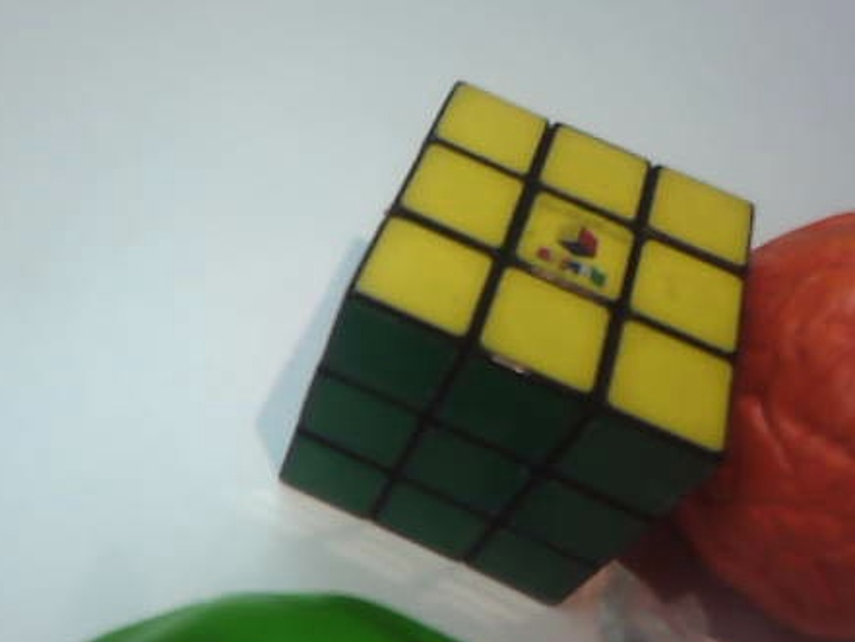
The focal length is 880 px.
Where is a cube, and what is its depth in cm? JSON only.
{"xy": [516, 402], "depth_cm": 12.4}
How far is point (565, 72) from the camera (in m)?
0.27
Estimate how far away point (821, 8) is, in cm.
32.9
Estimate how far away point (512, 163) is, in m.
0.14
